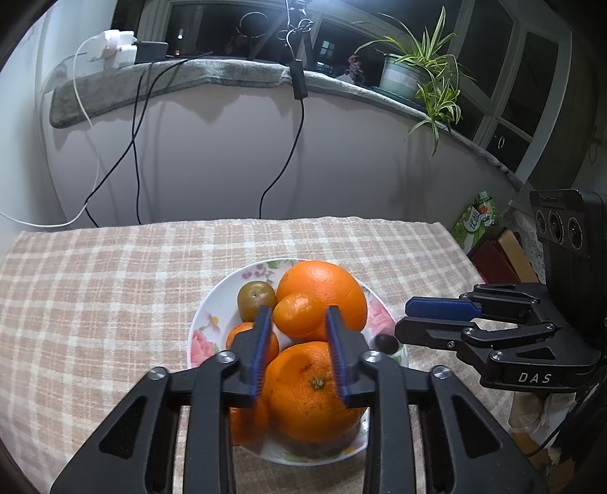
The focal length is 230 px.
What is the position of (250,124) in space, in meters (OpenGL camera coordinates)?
(-0.083, 0.214, -0.345)

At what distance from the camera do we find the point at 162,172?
35.4 cm

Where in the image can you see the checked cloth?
(95,296)

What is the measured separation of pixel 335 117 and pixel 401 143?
0.581ft

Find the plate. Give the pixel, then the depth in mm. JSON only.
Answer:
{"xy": [197, 323], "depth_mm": 156}

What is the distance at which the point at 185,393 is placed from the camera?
6.2 cm

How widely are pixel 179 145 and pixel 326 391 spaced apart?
40.4 centimetres

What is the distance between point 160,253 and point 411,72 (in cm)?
58.2

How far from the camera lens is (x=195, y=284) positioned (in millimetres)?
215

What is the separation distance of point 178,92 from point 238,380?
0.39 m

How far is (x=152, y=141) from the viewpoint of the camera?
30.6 cm

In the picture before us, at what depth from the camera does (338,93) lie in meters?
0.33

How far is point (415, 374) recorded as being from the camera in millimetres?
70

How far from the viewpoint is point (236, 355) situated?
0.08m

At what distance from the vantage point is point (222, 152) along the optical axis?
367mm

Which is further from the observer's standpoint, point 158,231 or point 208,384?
point 158,231

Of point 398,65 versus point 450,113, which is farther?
point 398,65

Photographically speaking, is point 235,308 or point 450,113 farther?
point 450,113

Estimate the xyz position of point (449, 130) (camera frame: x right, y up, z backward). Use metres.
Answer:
(0.253, 0.205, -0.294)
